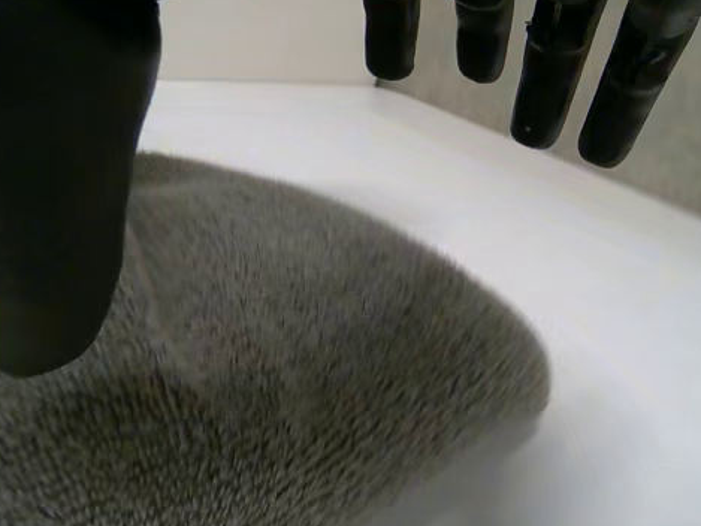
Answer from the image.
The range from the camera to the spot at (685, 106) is 0.619 metres.
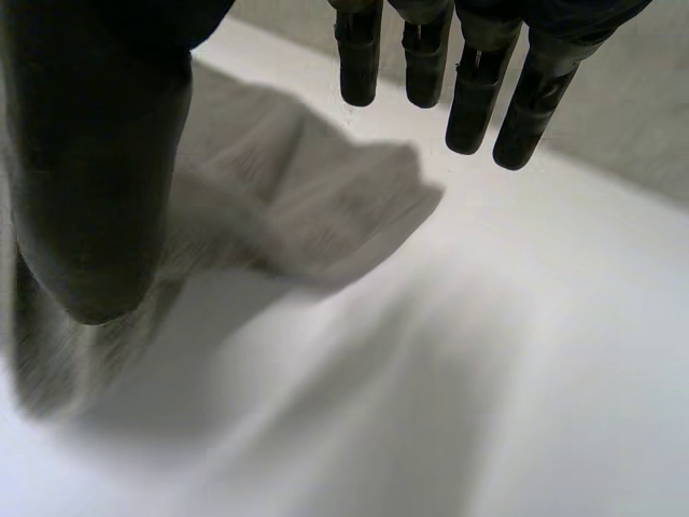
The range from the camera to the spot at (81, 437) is 0.181 metres.
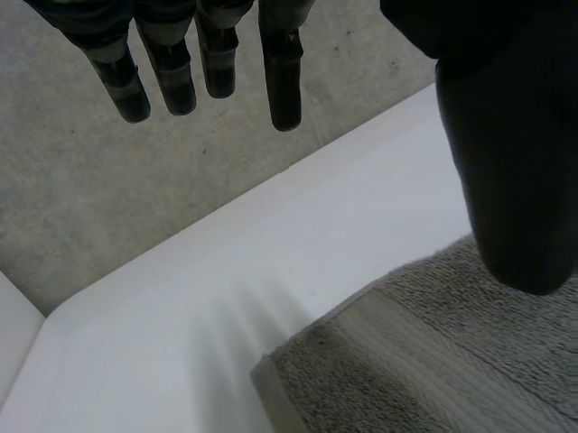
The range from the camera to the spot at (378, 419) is 0.186 metres.
